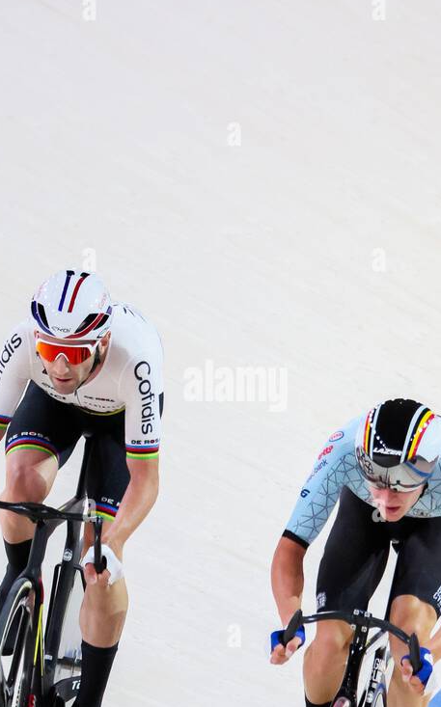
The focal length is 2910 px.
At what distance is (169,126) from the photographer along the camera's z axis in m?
13.0

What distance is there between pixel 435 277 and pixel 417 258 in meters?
0.18

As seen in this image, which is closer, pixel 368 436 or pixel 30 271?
pixel 368 436

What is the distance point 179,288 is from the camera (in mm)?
11442

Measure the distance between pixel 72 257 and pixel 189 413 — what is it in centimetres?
136

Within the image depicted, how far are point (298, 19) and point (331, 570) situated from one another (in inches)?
310

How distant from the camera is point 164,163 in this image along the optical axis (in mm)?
12622

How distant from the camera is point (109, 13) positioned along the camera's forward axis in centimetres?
1396

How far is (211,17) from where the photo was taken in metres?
14.1

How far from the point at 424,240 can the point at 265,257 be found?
78 cm

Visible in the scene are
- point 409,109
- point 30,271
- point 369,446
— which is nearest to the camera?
point 369,446

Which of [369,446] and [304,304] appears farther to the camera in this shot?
[304,304]

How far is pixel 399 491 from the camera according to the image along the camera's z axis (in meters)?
6.20

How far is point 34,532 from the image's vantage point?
23.1ft

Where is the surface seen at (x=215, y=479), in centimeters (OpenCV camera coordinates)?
(-2, 43, 989)

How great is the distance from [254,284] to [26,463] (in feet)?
15.2

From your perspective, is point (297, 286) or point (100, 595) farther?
point (297, 286)

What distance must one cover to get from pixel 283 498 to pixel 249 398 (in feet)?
2.57

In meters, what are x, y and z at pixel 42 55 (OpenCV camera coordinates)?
(-0.82, -1.37, 13.43)

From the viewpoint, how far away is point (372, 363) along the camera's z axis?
1106cm

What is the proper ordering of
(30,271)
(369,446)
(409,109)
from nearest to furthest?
1. (369,446)
2. (30,271)
3. (409,109)

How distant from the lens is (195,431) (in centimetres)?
1027

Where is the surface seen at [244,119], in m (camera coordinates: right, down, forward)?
(0.11, -1.07, 13.30)
